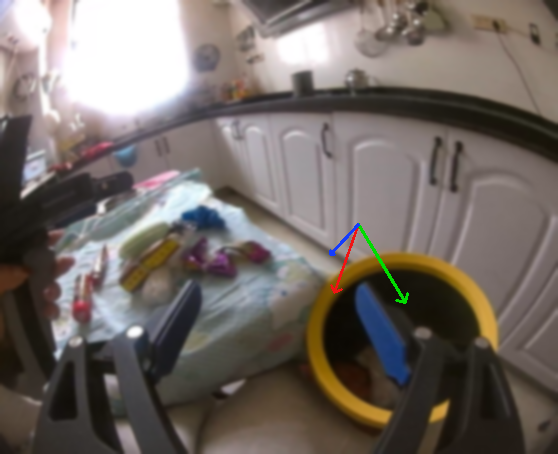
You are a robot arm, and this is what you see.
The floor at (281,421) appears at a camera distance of 18.3 cm.
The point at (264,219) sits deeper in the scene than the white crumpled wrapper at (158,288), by 122.8 cm.
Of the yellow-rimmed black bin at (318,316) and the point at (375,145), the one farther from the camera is the point at (375,145).
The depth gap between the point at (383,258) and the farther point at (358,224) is 46.4 cm.
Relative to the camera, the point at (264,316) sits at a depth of 24.0 cm.
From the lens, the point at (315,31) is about 106.9 cm away.
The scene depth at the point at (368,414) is 15.7 cm.
